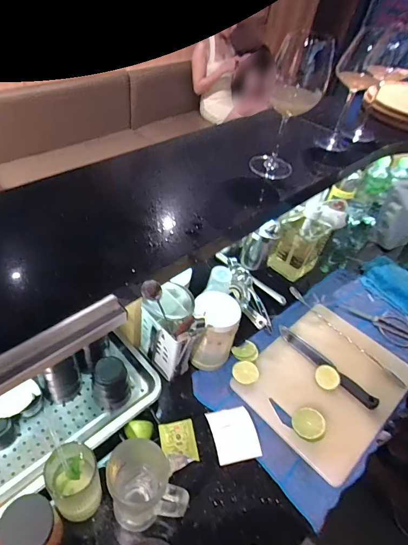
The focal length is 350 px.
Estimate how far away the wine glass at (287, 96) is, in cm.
63.0
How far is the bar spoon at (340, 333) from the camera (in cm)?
82.4
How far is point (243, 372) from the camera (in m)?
0.709
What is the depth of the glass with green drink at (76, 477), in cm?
51.1
